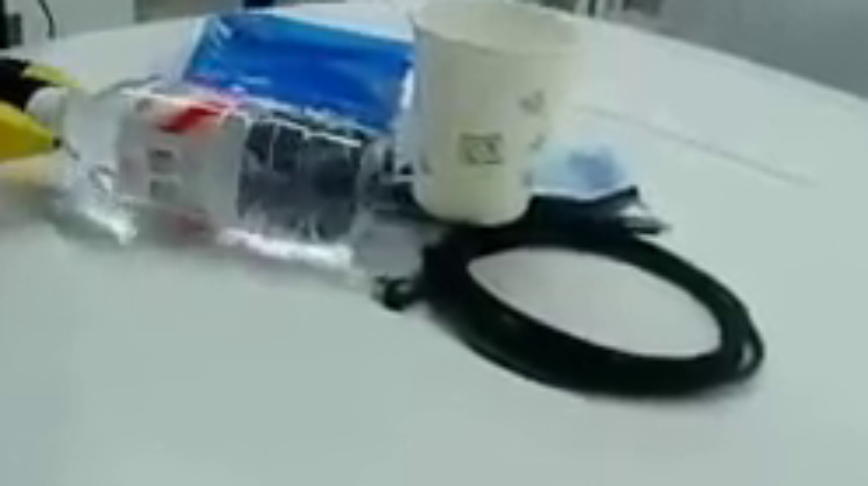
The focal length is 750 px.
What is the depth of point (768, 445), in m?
0.24
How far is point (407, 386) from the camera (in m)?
0.25
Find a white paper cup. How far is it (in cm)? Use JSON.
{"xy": [495, 57], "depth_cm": 26.8}
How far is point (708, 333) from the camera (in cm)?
29.5
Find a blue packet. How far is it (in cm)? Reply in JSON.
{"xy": [302, 64], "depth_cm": 37.4}
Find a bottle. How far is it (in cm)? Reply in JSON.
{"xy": [176, 155], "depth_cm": 30.5}
